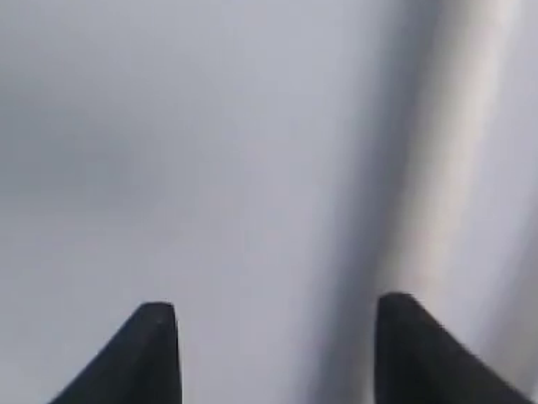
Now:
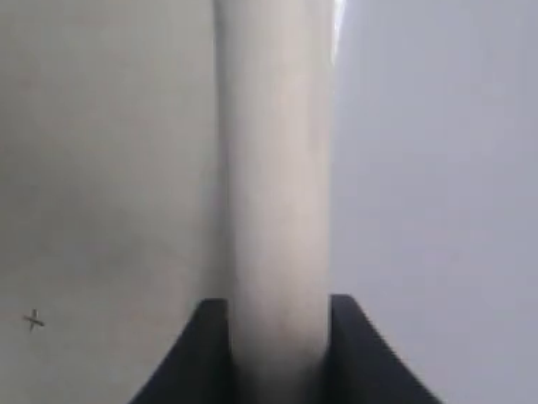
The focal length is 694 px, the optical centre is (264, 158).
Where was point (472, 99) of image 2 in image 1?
out of view
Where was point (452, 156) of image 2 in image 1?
[54, 2]
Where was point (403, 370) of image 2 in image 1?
on the gripper
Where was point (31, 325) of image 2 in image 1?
out of view
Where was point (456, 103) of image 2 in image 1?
out of view
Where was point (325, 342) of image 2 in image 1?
on the gripper
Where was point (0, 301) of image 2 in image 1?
out of view
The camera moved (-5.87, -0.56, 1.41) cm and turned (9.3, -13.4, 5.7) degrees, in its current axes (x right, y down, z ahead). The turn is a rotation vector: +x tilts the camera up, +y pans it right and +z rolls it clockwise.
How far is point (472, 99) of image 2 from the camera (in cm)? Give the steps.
Same point in image 1: out of view, so can't triangulate
Depth by eye ≈ 16.8 cm
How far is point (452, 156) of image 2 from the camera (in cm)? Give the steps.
Same point in image 1: (54, 2)
Lens distortion: small
Corrected for the turn = (54, 2) rotated by (-9.3, 13.4, -5.7) degrees = (217, 134)
Shift in x = 217 - 452 = -235 px
Pixels from centre = 217 - 264 = -47 px
Depth = (focal length · move right - pixels from centre · move ahead) / shift = (694 · (-5.87) - (-47) · 1.41) / (-235) = (-4073.78 - (-66.27)) / (-235) = -4007.51 / (-235) = 17.1 cm
